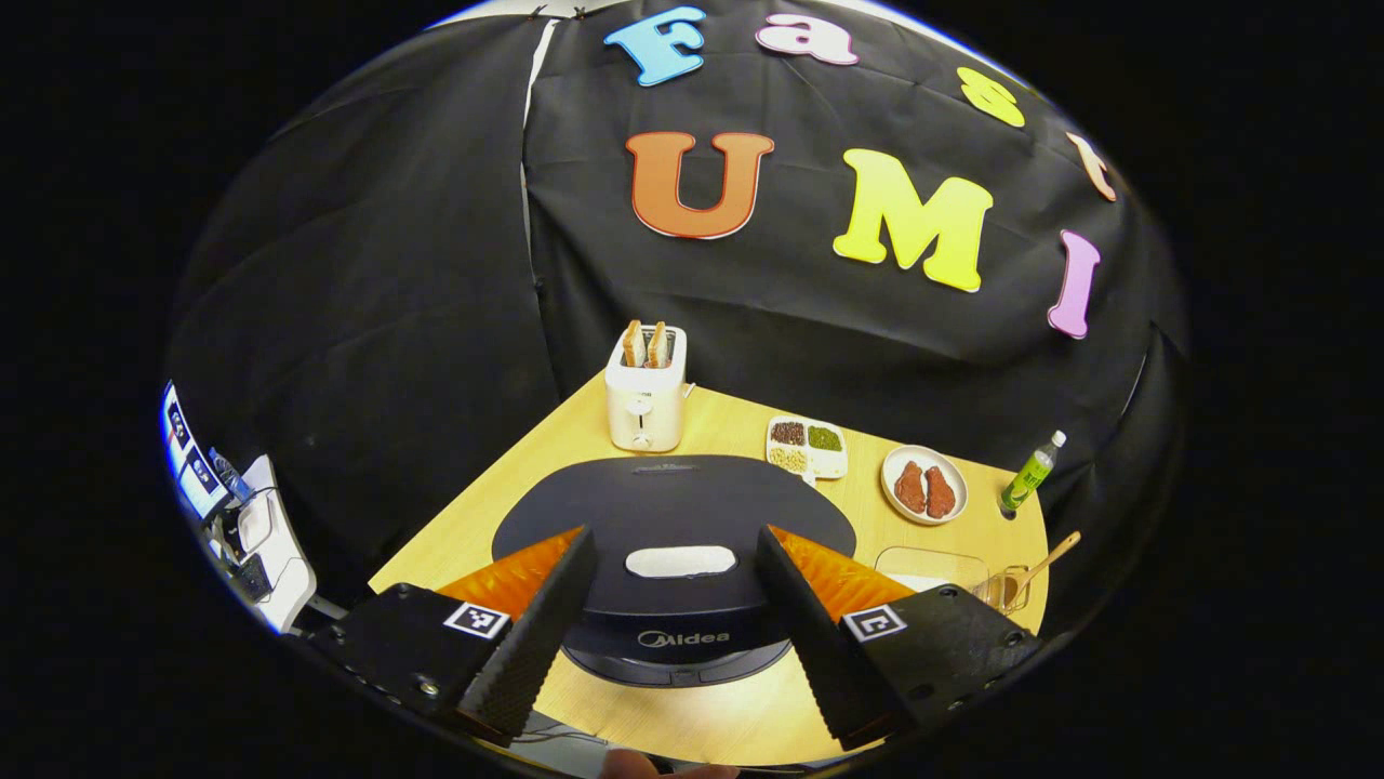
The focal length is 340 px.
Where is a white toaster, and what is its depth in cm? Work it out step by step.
Location: (646, 398)
Endpoints: (605, 386), (683, 390)
Apparent size = sqrt((683 - 605)^2 + (390 - 386)^2) = 78 px
Real size: about 11.0 cm
Distance = focal length * real size / apparent size = 340 * 11.0 / 78 = 47.9 cm
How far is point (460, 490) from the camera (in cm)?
84.1
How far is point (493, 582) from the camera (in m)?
0.087
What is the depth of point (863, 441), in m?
0.583
